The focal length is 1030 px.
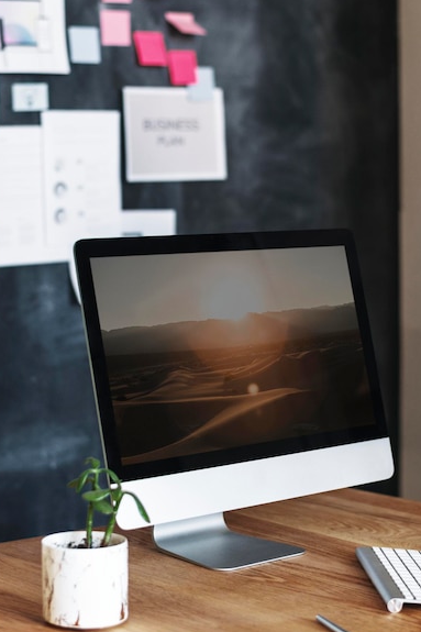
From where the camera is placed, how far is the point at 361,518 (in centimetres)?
179

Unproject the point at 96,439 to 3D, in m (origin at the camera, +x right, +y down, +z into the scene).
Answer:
(-0.28, 0.30, 2.51)

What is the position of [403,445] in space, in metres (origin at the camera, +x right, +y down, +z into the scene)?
(0.56, 0.38, 2.98)

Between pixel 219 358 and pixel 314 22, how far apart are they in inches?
61.2

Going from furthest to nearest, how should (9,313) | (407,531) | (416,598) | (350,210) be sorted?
1. (350,210)
2. (9,313)
3. (407,531)
4. (416,598)

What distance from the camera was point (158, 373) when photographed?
1505 mm

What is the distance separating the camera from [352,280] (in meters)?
1.75

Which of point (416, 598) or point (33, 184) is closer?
point (416, 598)

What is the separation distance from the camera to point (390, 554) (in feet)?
4.91

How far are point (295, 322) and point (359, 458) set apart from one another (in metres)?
0.25

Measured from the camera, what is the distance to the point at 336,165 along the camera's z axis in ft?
9.55

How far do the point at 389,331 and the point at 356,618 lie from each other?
1749 millimetres

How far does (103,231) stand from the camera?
2.50m

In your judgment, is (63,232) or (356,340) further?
(63,232)

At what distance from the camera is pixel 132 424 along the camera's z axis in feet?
4.80

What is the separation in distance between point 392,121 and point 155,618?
2012mm

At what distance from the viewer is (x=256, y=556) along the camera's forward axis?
154 centimetres

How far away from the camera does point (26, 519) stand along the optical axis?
2409mm

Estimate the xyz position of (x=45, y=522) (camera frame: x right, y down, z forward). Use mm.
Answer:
(-391, 491, 2442)

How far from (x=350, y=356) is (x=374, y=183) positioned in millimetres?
1350

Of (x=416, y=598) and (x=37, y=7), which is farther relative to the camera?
(x=37, y=7)

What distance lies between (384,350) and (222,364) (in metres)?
1.49

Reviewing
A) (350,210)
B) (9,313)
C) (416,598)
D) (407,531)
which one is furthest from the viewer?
(350,210)
